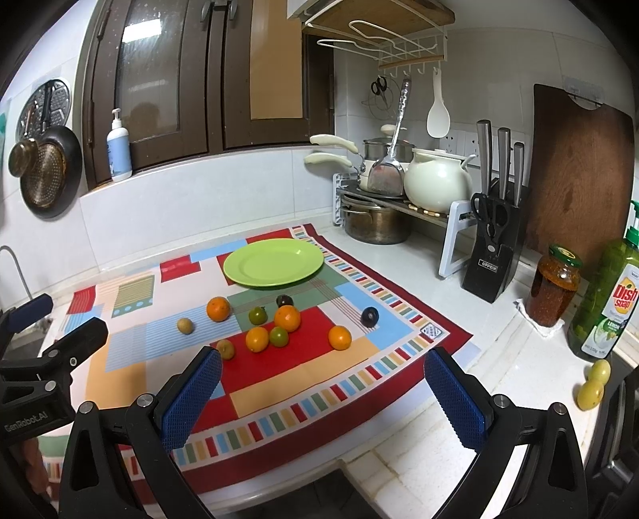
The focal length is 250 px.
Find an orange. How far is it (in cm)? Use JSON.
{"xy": [287, 317], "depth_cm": 33.9}
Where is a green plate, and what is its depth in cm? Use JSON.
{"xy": [276, 262], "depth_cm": 54.3}
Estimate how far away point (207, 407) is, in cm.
23.6
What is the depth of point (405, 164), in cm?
53.7
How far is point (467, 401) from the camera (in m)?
0.065
